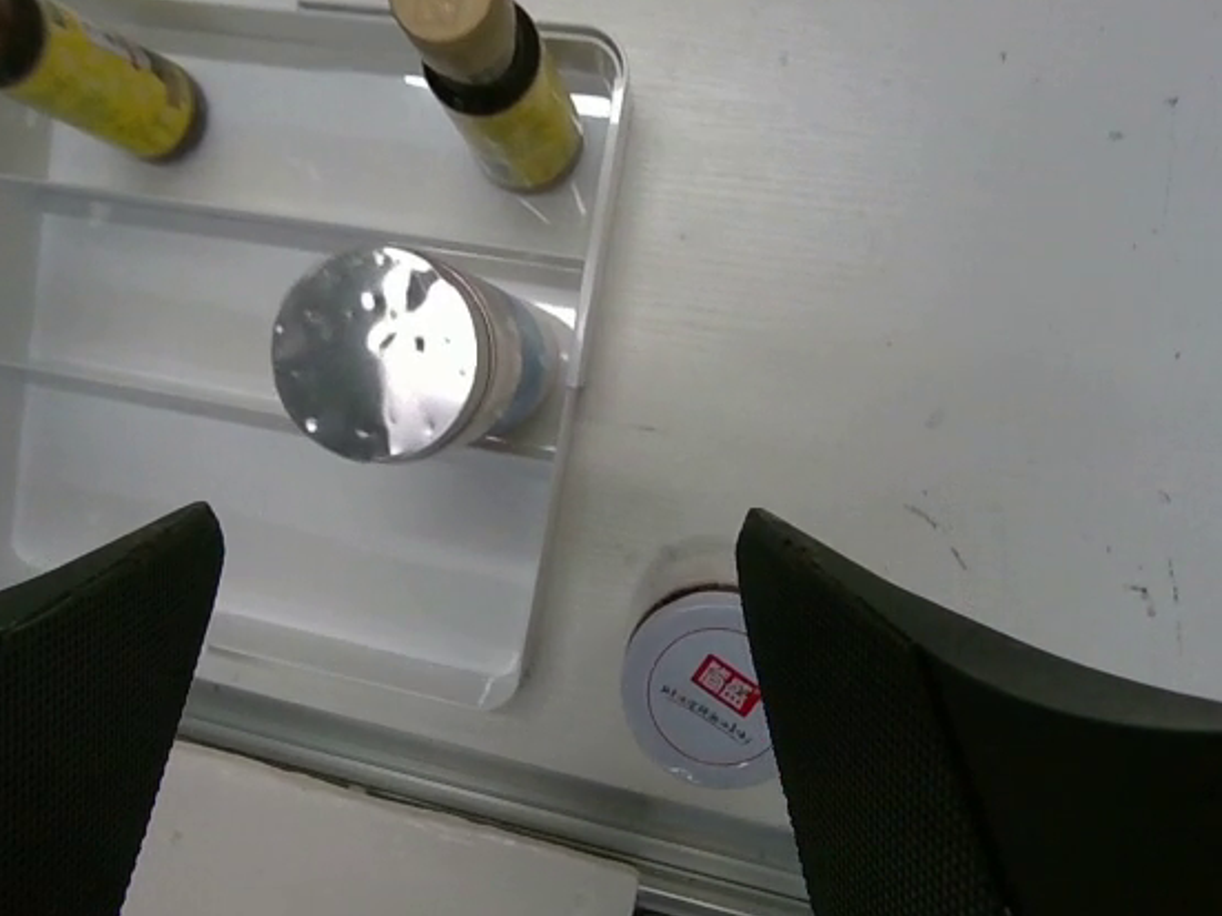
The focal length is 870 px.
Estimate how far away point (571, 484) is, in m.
0.373
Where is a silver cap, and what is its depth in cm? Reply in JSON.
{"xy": [375, 340], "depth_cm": 22.2}
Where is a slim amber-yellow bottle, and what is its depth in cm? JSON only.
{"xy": [7, 36], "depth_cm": 27.8}
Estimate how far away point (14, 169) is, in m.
0.383
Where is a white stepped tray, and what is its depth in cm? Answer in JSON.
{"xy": [125, 280], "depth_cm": 39.9}
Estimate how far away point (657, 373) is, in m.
0.363
